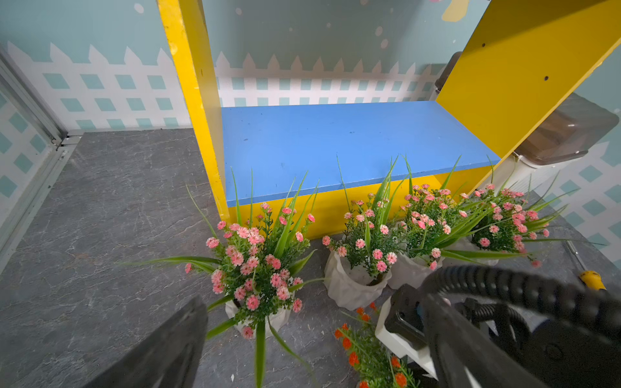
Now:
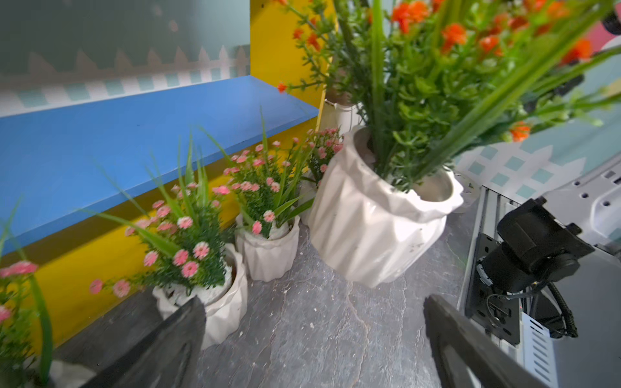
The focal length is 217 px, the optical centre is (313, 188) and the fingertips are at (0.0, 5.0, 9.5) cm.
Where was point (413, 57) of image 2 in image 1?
out of view
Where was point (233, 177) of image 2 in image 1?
[410, 203]
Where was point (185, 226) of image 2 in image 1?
[384, 232]
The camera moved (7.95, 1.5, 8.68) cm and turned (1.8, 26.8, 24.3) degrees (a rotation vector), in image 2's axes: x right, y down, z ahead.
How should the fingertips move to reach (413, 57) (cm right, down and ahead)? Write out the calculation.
Same point in image 1: out of view, so can't triangulate
Estimated depth ≈ 8.8 cm
Right of the camera ≈ 4.1 cm
Down from the camera ≈ -5.0 cm
Offset = (right, down, depth) - fingertips = (4.1, -5.0, 8.8) - (0.0, 5.0, 9.5) = (4.1, -10.0, -0.7) cm
Between the fingers? no
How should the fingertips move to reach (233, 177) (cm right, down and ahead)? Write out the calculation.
Same point in image 1: (410, 203)
Lens distortion: small
With the camera's turn undone = (410, 203) rotated by (-1.8, -26.8, -24.3) degrees = (305, 191)
Disparity in x = 305 - 233 = 72 px
Pixels from centre = 305 - 313 = -8 px
Depth = (focal length · move right - pixels from centre · move ahead) / disparity = (217 · 7.95 - (-8) · 8.68) / 72 = (1725.15 - (-69.44)) / 72 = 1794.59 / 72 = 24.9 cm
Right of the camera = (x - centre x) · depth / focal length = (233 - 313) · 24.9 / 217 = -9.2 cm
Down from the camera = (y - centre y) · depth / focal length = (177 - 188) · 24.9 / 217 = -1.3 cm
Offset = (right, down, depth) - fingertips = (-9.2, -1.3, 24.9) - (0.0, 5.0, 9.5) = (-9.2, -6.3, 15.4) cm
Between the fingers? no
